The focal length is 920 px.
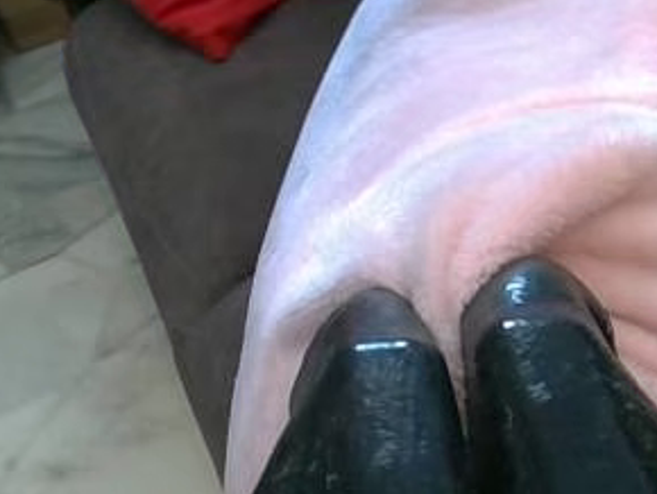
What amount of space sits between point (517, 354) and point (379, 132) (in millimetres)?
62

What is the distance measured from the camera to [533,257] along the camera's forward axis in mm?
91

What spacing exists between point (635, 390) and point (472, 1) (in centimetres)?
10.6

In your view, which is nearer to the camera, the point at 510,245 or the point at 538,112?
the point at 510,245

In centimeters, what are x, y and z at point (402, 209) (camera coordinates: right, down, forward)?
(0.8, -0.4, 9.9)

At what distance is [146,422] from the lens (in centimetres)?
114.3

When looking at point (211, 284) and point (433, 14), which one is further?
point (211, 284)

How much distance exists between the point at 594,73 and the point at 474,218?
0.046 meters

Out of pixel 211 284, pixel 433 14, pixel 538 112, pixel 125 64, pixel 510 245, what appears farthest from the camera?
pixel 125 64

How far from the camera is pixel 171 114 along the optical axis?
0.894 meters

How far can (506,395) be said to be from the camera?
0.067 m

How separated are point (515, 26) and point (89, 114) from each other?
0.894 m

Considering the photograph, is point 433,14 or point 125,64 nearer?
point 433,14

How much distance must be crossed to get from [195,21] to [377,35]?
0.765m

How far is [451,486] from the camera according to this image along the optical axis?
0.061 meters

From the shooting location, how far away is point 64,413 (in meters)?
1.183

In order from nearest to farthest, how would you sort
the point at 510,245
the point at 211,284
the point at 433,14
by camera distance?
the point at 510,245 → the point at 433,14 → the point at 211,284

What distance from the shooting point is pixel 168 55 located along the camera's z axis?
0.931m

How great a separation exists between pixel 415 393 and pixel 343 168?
5.7 centimetres

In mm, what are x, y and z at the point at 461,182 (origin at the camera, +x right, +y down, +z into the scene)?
(15, -7, 102)

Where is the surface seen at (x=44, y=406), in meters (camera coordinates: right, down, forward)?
(-0.377, 0.211, 1.202)

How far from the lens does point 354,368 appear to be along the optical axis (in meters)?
0.070

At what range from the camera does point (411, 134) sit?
122mm
